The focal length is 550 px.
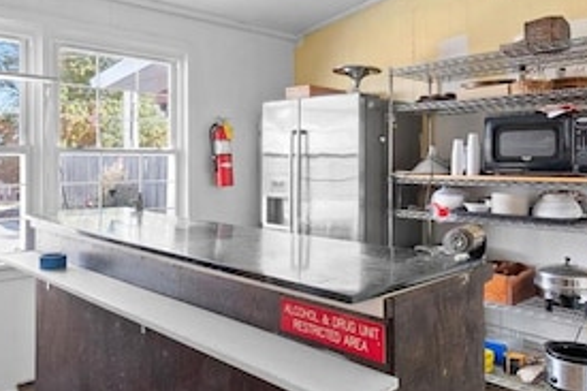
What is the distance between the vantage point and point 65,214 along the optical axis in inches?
112

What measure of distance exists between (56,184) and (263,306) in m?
2.33

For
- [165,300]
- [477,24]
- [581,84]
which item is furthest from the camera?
[477,24]

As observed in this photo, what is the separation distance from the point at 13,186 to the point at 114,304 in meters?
1.93

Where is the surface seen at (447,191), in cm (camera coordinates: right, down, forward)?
(96, -3, 337)

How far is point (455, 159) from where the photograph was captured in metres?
3.24

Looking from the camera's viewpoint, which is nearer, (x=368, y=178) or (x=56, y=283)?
(x=56, y=283)

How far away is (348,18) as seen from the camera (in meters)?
4.19

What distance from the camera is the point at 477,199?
11.1ft

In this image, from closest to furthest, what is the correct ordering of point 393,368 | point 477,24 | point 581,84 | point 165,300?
point 393,368 < point 165,300 < point 581,84 < point 477,24

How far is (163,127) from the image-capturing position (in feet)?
12.8

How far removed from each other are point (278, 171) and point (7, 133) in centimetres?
179

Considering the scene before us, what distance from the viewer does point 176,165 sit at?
156 inches

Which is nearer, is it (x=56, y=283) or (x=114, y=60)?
(x=56, y=283)

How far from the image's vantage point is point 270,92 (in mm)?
4457

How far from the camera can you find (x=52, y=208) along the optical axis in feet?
11.0

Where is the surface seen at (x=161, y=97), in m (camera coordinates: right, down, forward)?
(-0.92, -0.69, 3.88)

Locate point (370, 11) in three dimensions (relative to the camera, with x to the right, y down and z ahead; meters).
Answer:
(0.58, -1.37, 4.04)

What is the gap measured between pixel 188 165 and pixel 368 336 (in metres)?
2.90

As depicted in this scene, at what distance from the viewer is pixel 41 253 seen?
8.31ft

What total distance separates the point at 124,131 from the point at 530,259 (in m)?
2.73

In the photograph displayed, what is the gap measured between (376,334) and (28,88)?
2.84 meters

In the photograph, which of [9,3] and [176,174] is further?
[176,174]
